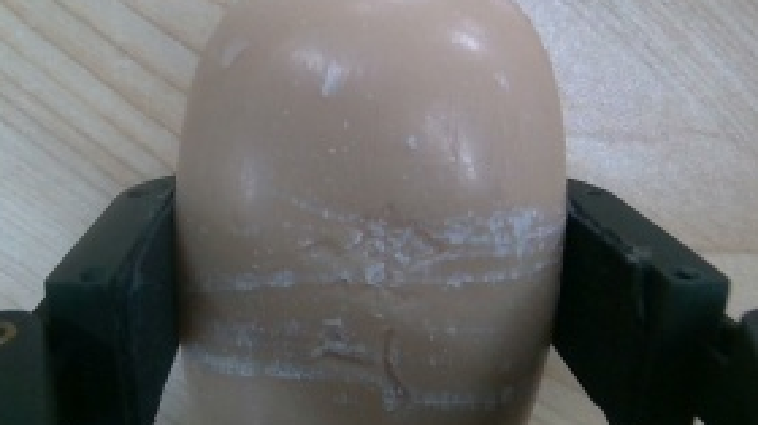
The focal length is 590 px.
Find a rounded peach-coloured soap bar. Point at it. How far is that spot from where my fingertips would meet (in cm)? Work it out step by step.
Where the fingertips would meet: pixel (373, 234), depth ~ 11.2 cm
Rounded peach-coloured soap bar: pixel (372, 180), depth ~ 7.5 cm
Forward = object depth - fingertip depth = 7.5 - 11.2 = -3.7 cm
Right of the fingertips ~ -0.3 cm
Down from the fingertips ~ -0.9 cm
Straight-line distance = sqrt(forward**2 + right**2 + down**2) = sqrt((-3.7)**2 + (-0.3)**2 + (-0.9)**2) = 3.8 cm
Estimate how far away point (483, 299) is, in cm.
7.9
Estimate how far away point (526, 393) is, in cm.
8.6
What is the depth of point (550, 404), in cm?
13.2
